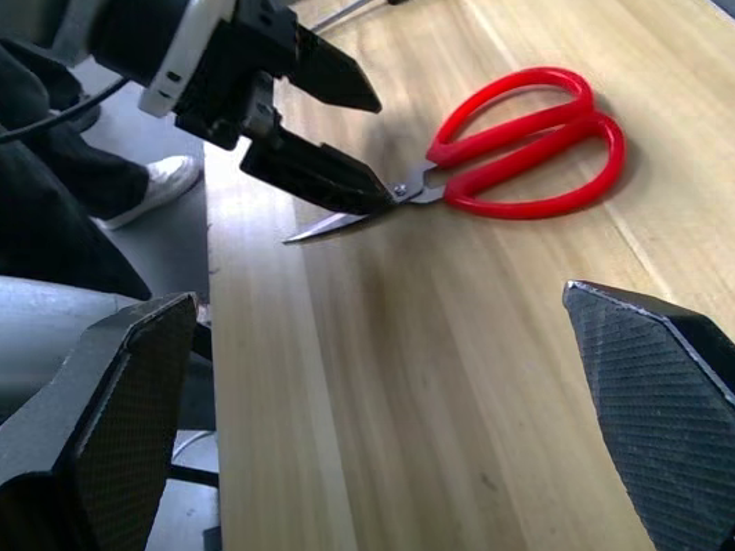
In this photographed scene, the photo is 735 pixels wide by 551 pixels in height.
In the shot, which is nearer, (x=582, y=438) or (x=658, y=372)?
(x=658, y=372)

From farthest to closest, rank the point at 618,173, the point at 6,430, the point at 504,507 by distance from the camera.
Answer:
the point at 618,173 > the point at 504,507 > the point at 6,430

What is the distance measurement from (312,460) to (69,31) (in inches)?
7.59

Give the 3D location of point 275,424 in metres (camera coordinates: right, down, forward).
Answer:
(-0.039, 0.064, 0.231)

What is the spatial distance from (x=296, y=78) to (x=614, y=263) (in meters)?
0.174

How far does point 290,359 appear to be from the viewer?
24.6 cm

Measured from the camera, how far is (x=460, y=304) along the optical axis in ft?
0.767

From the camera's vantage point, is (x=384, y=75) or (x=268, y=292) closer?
(x=268, y=292)

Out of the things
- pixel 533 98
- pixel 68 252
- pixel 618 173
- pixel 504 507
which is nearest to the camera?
pixel 504 507

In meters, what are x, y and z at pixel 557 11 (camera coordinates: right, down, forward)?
(0.109, -0.153, 0.316)

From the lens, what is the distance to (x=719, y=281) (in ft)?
0.672

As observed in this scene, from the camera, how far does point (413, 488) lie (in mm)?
201

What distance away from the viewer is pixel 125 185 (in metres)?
1.183

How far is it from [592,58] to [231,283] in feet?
0.727

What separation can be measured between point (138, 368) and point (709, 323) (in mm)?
79

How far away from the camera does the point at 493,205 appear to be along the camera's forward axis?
248 mm

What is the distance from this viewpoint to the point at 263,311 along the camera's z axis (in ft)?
0.872

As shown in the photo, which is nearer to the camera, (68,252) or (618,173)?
(618,173)

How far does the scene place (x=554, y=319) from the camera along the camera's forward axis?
21.8 centimetres

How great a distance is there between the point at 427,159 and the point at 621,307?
204 mm

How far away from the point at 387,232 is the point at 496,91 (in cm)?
9.8

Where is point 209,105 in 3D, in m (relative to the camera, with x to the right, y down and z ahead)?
(-0.069, -0.074, 0.230)

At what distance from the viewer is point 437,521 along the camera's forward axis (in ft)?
0.631
